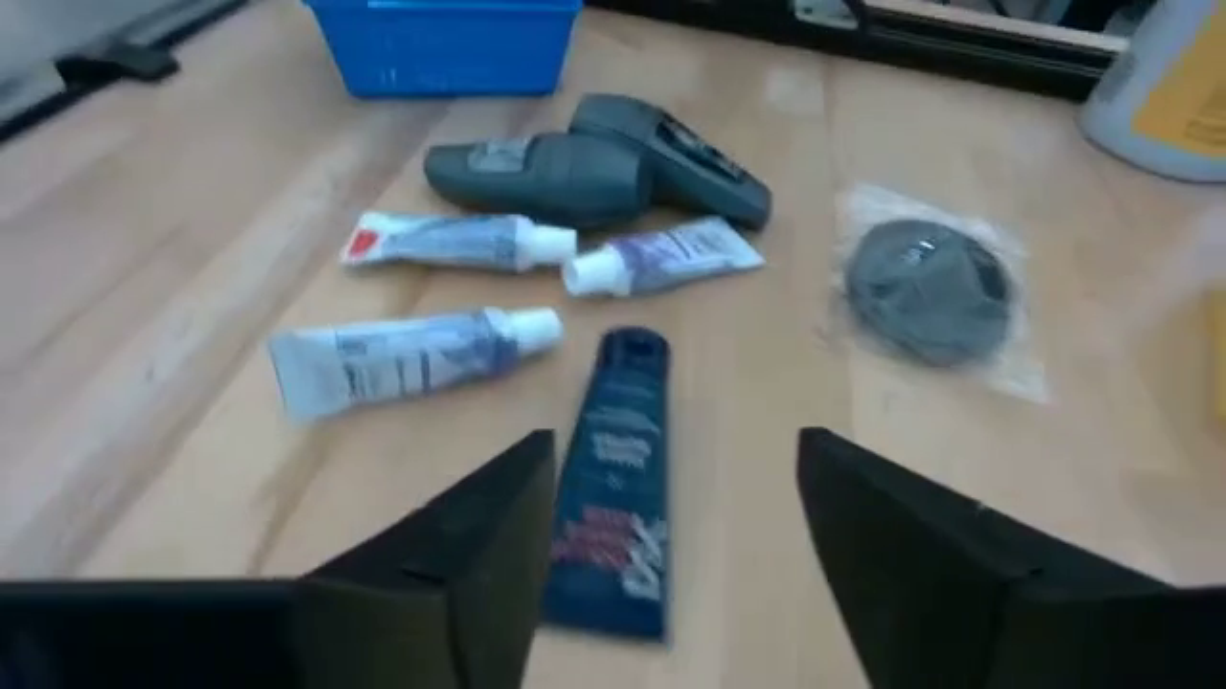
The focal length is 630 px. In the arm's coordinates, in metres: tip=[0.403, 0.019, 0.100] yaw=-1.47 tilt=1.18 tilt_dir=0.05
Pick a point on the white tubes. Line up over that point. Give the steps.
White tubes: at (414, 355)
Where the gripper would land: (613, 669)
Gap right in the image ≈ -0.073 m
Gap up in the image ≈ 0.091 m
Image right, in the arm's axes = (cos(yaw), sin(yaw)) = (cos(-1.47), sin(-1.47)) = (0.101, -0.995)
Image up, in the arm's axes = (-sin(yaw), cos(yaw)) = (0.995, 0.101)
Move = gap right × image right + gap up × image up = -0.073 × (0.101, -0.995) + 0.091 × (0.995, 0.101) = (0.083, 0.082) m
Target = tip + move = (0.403, 0.019) + (0.083, 0.082) = (0.486, 0.101) m
Distance to move = √(0.083² + 0.082²) = 0.117 m
Lined up to begin with (within 0.02 m)? 0.117 ≥ 0.02, so no
